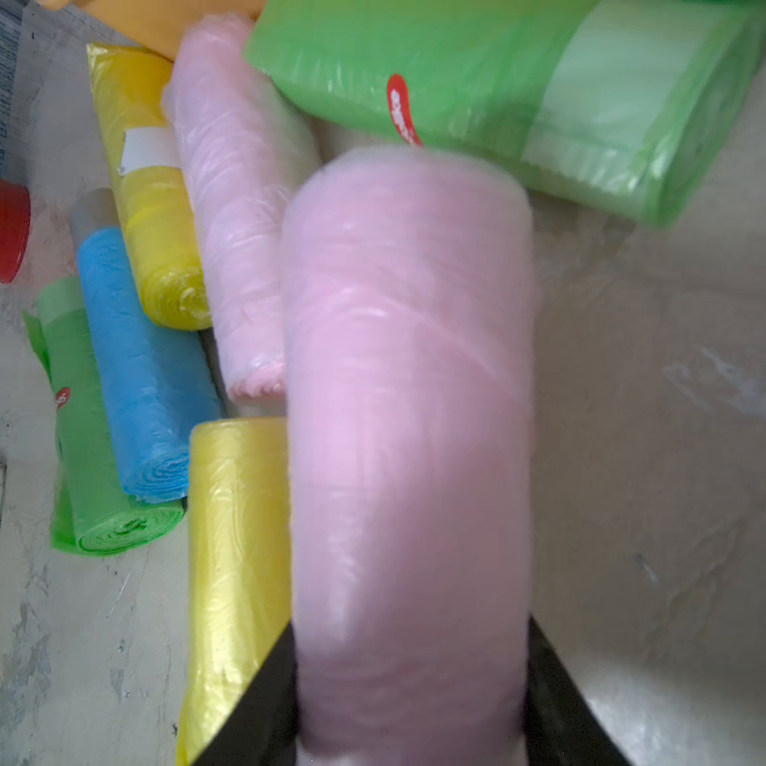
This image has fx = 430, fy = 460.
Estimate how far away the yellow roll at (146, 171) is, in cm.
21.0
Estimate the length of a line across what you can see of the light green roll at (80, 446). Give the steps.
Actual size ≈ 13.2 cm
Edge pixels: (27, 329), (127, 549)
Size in pixels = √((127 − 27)² + (549 − 329)²) = 242 px
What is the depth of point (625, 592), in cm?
11.5
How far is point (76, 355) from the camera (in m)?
0.227
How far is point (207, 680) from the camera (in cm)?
14.0
